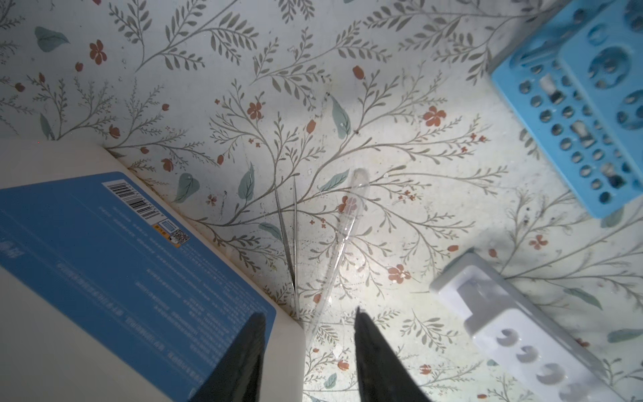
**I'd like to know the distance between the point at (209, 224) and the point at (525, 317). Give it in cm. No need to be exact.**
25 cm

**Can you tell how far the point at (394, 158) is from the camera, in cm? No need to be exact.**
18 cm

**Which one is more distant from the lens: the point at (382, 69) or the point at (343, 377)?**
the point at (343, 377)

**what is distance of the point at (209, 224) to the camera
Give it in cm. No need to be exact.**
22 cm

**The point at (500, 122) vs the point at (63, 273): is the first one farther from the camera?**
yes

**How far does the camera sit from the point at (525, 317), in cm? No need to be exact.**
15 cm

